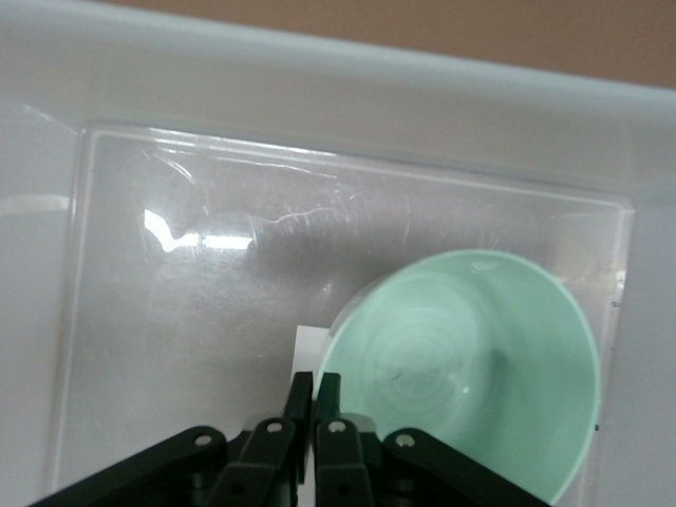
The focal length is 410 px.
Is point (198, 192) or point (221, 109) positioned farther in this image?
point (198, 192)

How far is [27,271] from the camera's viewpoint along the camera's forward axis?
7.77 inches

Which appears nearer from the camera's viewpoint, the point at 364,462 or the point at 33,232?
the point at 364,462

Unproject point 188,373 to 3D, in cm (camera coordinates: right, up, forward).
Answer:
(-8.1, -6.1, 21.5)

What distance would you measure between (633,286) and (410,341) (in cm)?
12.5

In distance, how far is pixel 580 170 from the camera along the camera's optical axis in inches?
7.68

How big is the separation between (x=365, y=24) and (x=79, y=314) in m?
0.21

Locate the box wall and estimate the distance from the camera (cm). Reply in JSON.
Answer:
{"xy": [317, 96], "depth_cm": 14.9}

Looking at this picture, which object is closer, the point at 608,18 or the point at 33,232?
the point at 33,232

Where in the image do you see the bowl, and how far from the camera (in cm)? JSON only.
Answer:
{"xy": [475, 358], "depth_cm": 21.6}

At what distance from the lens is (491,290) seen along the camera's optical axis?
7.81 inches

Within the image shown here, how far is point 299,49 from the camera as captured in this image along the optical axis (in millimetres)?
117

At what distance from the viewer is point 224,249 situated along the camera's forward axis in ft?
0.70

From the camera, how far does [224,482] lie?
0.288 ft

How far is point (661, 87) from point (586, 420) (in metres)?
0.19

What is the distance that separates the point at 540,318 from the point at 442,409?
73 mm

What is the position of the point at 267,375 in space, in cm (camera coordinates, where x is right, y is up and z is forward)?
(-3.9, -6.2, 21.7)

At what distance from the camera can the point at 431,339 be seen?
0.705ft

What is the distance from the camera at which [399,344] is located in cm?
21.4
